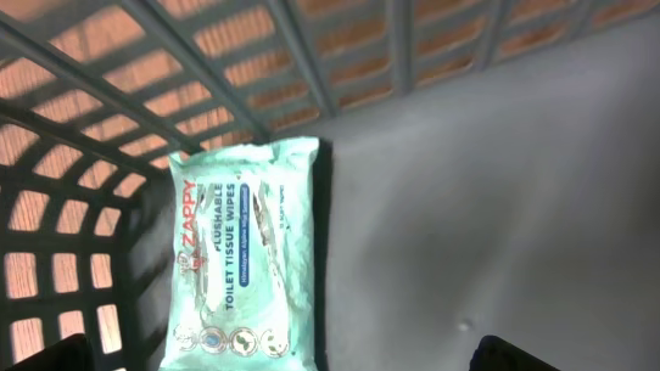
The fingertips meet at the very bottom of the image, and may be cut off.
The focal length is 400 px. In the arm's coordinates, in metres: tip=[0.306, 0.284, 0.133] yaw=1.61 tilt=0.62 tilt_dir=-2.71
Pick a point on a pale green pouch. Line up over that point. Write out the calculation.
Pale green pouch: at (241, 341)
Going straight down, the gripper lands at: (336, 309)
Gap right in the image ≈ -0.044 m
Gap up in the image ≈ -0.015 m
Image right, in the arm's axes = (cos(yaw), sin(yaw)) = (cos(1.61), sin(1.61)) = (-0.039, 0.999)
Image up, in the arm's axes = (-sin(yaw), cos(yaw)) = (-0.999, -0.039)
Move = gap right × image right + gap up × image up = -0.044 × (-0.039, 0.999) + (-0.015) × (-0.999, -0.039) = (0.017, -0.043) m
Target = tip + move = (0.306, 0.284) + (0.017, -0.043) = (0.323, 0.241) m
Length of the move = √(0.017² + (-0.043)²) = 0.046 m
Already lined up (within 0.02 m)? 0.046 ≥ 0.02, so no
